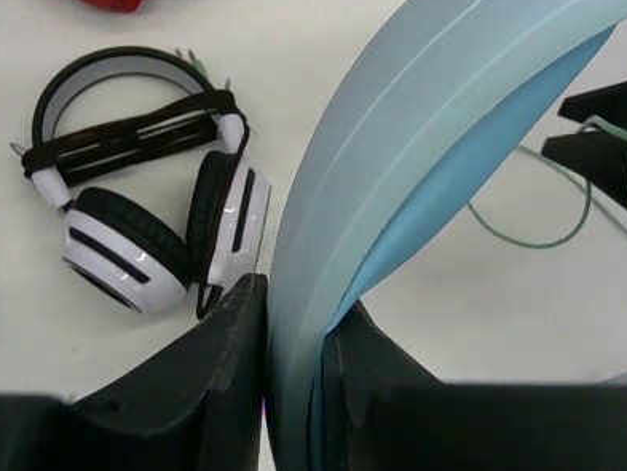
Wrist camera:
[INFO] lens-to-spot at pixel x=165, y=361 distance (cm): 9.2
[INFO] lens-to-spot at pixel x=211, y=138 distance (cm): 50.7
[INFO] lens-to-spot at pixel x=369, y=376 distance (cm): 8.4
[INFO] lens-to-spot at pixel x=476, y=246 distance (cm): 56.7
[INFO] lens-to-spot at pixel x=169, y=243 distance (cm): 40.4
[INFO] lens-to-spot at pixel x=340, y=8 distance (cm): 56.4
